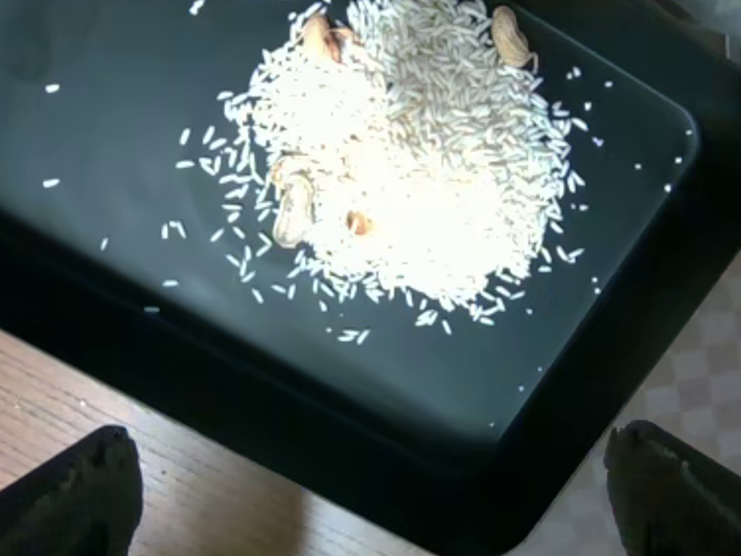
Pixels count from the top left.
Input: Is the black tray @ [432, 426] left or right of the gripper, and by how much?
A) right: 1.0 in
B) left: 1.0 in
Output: A
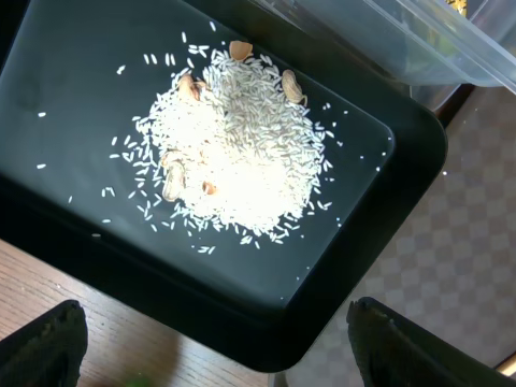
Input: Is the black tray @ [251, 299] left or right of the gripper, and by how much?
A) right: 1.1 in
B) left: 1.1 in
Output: A
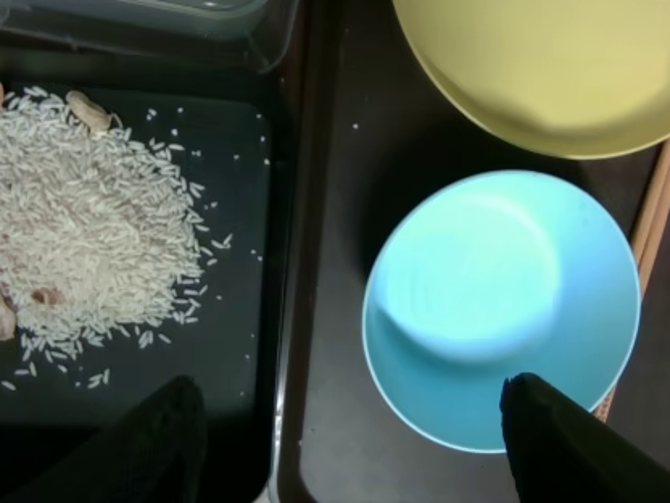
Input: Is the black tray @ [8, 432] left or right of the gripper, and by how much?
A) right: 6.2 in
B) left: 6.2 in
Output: B
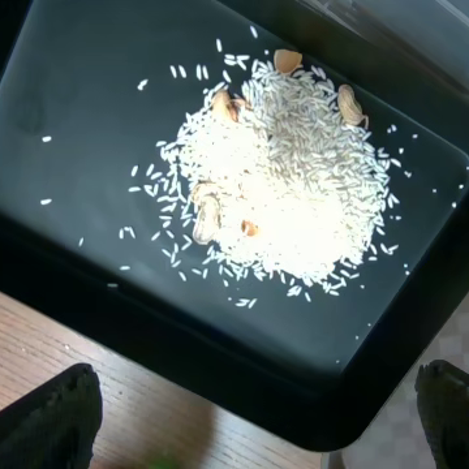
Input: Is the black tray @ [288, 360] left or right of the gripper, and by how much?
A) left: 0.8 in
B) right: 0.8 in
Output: B
